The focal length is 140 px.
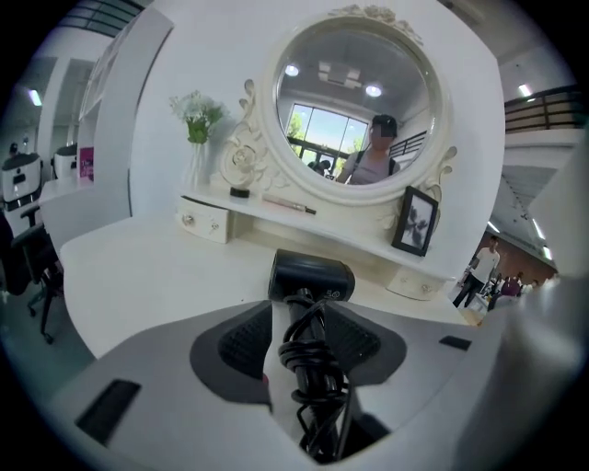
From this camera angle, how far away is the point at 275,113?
286 mm

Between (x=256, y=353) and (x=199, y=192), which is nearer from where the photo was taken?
(x=256, y=353)

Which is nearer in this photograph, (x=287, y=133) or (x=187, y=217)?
(x=187, y=217)

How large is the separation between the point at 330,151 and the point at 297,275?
318 mm

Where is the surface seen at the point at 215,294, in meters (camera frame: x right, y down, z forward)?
(-0.116, 0.089, 0.174)

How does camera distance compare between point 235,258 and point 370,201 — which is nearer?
point 235,258

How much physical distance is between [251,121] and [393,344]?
0.460m

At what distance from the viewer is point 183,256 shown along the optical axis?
212 millimetres

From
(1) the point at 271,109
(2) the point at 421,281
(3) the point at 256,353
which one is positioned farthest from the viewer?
(1) the point at 271,109

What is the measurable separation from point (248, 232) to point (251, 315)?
31.3cm

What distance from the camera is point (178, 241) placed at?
0.238 metres

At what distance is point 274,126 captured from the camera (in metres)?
0.297

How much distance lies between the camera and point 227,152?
33.7 cm

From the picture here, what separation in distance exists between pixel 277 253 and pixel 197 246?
18.2 centimetres

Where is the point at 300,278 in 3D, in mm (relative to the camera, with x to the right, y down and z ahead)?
(5, 56, 169)

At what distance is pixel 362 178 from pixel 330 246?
19.8 centimetres

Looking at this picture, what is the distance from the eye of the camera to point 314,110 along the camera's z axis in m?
0.293

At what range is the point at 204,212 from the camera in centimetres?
25.9

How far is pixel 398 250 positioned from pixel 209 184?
55.0 centimetres

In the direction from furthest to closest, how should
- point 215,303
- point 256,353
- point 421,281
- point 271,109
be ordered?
1. point 271,109
2. point 421,281
3. point 215,303
4. point 256,353

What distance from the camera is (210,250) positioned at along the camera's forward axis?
0.250m

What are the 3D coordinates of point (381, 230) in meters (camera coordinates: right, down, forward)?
(0.233, -0.008, 0.345)

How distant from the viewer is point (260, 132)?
0.307 m
